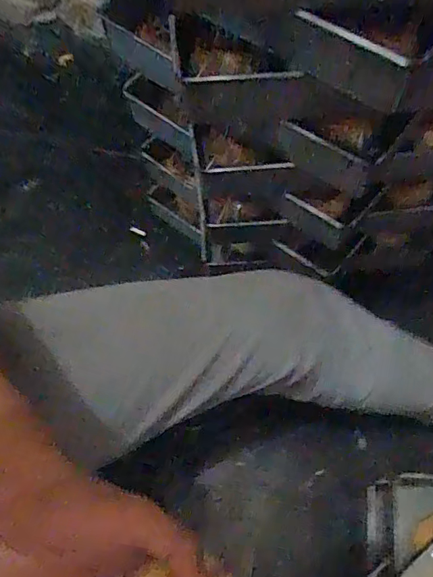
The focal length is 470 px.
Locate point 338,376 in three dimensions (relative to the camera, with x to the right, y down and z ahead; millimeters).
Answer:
(162, 126, 584)

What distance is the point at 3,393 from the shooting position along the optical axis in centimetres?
30.3

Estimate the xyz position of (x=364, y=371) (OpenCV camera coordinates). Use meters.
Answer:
(0.197, 0.121, 0.587)

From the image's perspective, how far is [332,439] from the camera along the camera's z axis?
75.6 centimetres

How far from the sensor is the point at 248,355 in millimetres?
514

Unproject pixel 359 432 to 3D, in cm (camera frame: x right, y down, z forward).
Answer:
(24.8, 26.2, 75.2)

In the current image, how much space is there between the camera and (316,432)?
765 mm

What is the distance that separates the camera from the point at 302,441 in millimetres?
762

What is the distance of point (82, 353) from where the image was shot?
0.48 meters

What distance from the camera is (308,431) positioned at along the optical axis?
768 mm

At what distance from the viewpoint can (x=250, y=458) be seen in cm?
75.5

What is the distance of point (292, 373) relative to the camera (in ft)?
1.78
